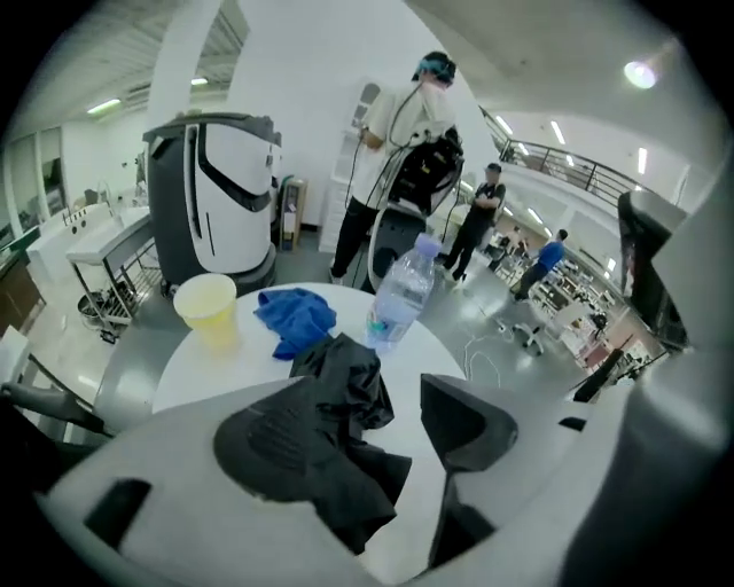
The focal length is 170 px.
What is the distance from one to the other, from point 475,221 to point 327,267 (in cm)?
193.9

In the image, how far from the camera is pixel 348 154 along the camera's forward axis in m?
1.59

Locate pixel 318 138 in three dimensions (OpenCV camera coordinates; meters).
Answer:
(-0.537, -1.701, 1.496)

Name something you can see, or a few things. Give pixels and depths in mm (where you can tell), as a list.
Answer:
- umbrella (343,384)
- white machine (217,194): 607 mm

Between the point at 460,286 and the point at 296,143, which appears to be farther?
the point at 460,286

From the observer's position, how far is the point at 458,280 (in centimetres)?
242.0

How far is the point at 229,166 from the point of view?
57.0 cm

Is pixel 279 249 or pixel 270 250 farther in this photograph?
pixel 279 249

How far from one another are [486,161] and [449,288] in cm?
235.8

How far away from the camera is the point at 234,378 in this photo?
0.614 feet

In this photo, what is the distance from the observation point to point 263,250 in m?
1.05

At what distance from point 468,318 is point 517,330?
1.05 metres

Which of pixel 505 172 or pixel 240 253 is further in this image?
pixel 505 172

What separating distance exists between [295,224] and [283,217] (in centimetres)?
12.3

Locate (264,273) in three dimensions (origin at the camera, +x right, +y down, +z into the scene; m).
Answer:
(-0.676, -0.122, 1.041)

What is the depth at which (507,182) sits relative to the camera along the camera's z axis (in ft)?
12.55

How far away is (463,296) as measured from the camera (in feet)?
7.21

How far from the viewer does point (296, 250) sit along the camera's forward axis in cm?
174.1
